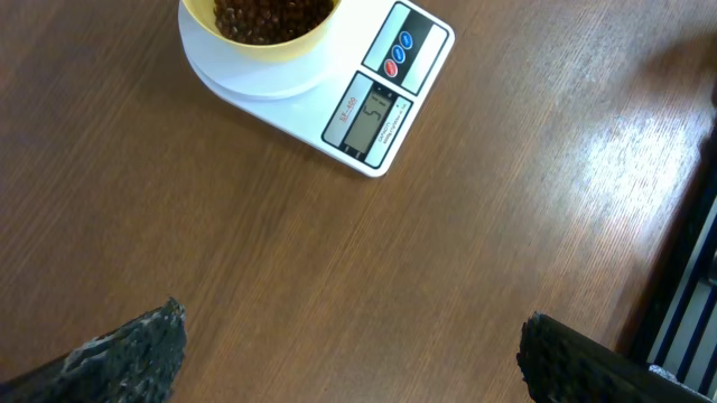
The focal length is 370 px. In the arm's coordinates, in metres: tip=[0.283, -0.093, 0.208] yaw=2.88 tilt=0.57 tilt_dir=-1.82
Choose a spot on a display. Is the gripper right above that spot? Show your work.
Display: pixel (376, 105)
Where the gripper would land: (360, 270)
Gap right in the image ≈ 0.013 m
Gap up in the image ≈ 0.139 m
Image right, in the arm's axes = (cos(yaw), sin(yaw)) = (cos(2.88), sin(2.88)) = (-0.966, 0.259)
Image up, in the arm's axes = (-sin(yaw), cos(yaw)) = (-0.259, -0.966)
Move = gap right · image right + gap up · image up = 0.013 · (-0.966, 0.259) + 0.139 · (-0.259, -0.966) = (-0.049, -0.131) m
Goal = tip + move = (0.283, -0.093) + (-0.049, -0.131) = (0.234, -0.224) m
Length of the move = √((-0.049)² + (-0.131)²) = 0.140 m
Lined up (within 0.02 m)? 0.140 ≥ 0.02, so no
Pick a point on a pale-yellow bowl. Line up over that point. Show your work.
Pale-yellow bowl: pixel (280, 52)
Where the gripper would land: (360, 270)
Gap right in the image ≈ -0.057 m
Gap up in the image ≈ 0.156 m
Image right, in the arm's axes = (cos(yaw), sin(yaw)) = (cos(2.88), sin(2.88)) = (-0.966, 0.259)
Image up, in the arm's axes = (-sin(yaw), cos(yaw)) = (-0.259, -0.966)
Move = gap right · image right + gap up · image up = -0.057 · (-0.966, 0.259) + 0.156 · (-0.259, -0.966) = (0.015, -0.165) m
Goal = tip + move = (0.283, -0.093) + (0.015, -0.165) = (0.298, -0.258) m
Length of the move = √(0.015² + (-0.165)²) = 0.166 m
Already lined up (within 0.02 m)? 0.166 ≥ 0.02, so no
